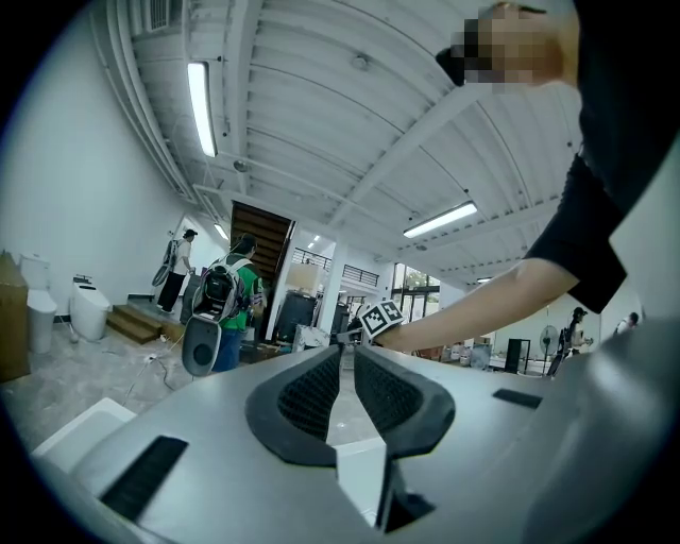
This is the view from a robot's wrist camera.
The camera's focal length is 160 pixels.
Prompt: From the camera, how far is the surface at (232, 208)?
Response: Around 2.89 metres.

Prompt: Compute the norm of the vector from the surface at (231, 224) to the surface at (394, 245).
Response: Around 3.90 metres.

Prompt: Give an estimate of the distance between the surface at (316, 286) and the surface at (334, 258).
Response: Around 1.36 metres.

